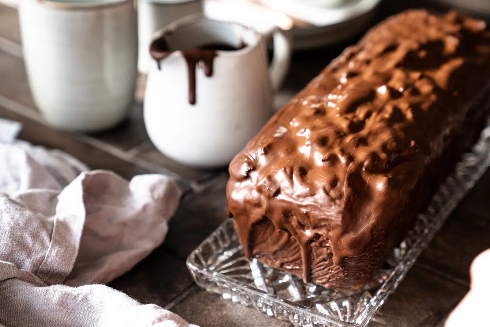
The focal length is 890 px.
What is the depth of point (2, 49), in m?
0.699
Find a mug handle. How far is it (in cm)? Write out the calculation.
Location: (279, 55)
Edge pixels: (278, 90), (280, 27)
Span in the image = sqrt((280 - 278)^2 + (90 - 27)^2) = 63 px
True span ≈ 4.2 cm
Depth = focal length * true span / span in the image = 890 * 4.2 / 63 = 59.3 cm
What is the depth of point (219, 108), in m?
0.539
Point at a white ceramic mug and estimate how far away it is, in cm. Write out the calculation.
Location: (214, 93)
Edge pixels: (164, 152), (276, 27)
Span in the image = sqrt((276 - 164)^2 + (152 - 27)^2) = 168 px
True span ≈ 10.3 cm
Depth = focal length * true span / span in the image = 890 * 10.3 / 168 = 54.6 cm
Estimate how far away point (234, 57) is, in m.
0.531
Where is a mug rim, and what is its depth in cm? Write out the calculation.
Location: (205, 17)
Edge pixels: (159, 29), (261, 41)
Span in the image = sqrt((261 - 159)^2 + (41 - 29)^2) = 103 px
True span ≈ 6.4 cm
Depth = focal length * true span / span in the image = 890 * 6.4 / 103 = 55.3 cm
